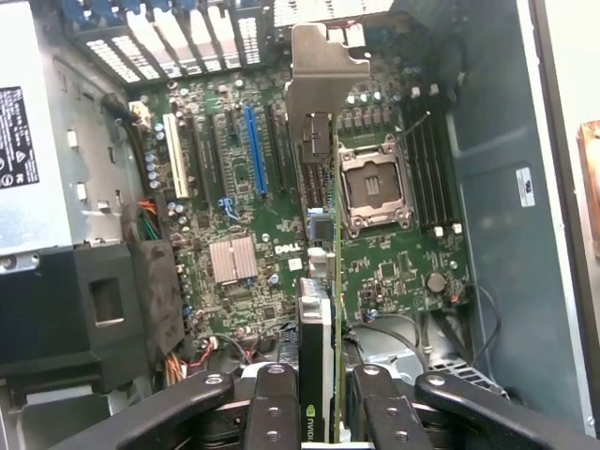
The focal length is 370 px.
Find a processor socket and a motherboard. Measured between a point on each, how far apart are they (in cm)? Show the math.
Processor socket: at (373, 171), depth ≈ 39.3 cm
Motherboard: at (245, 201), depth ≈ 39.0 cm
Gap in the image plane ≈ 14.0 cm
Depth gap = 39.3 - 39.0 = 0.3 cm
Distance = √(gap in the image plane² + depth gap²) = √(14.0² + 0.3²) = 14.0 cm
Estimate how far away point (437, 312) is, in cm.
41.0
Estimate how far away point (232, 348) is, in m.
0.388
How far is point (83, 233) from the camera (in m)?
0.257
